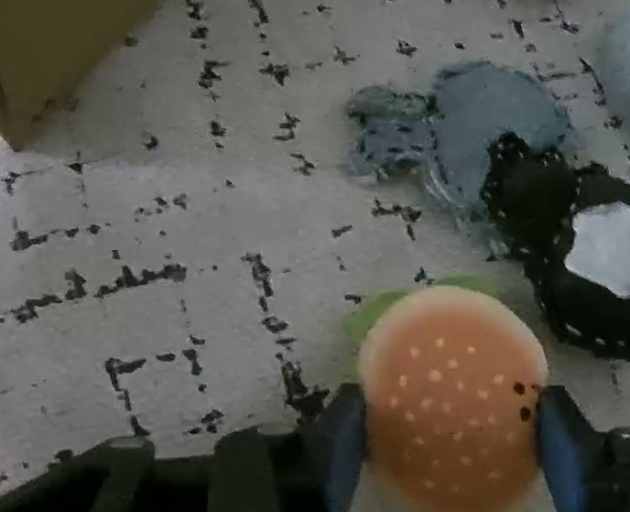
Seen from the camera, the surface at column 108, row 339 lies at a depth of 171 mm.
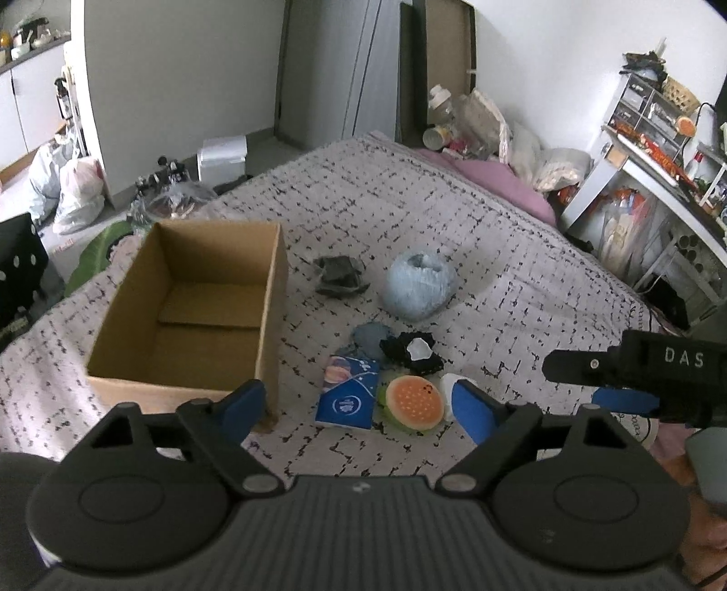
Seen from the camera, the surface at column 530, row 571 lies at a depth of 34 mm.
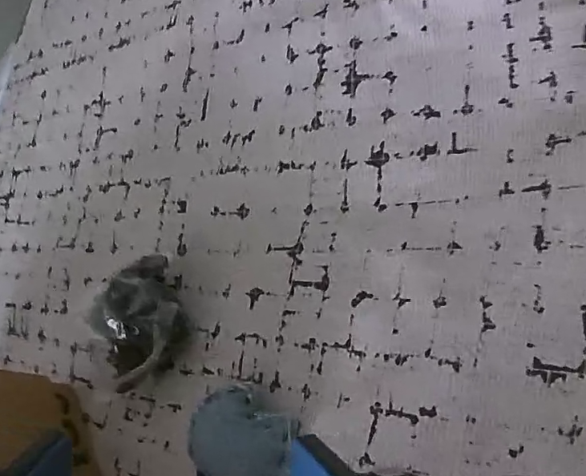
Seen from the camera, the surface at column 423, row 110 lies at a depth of 261 mm.
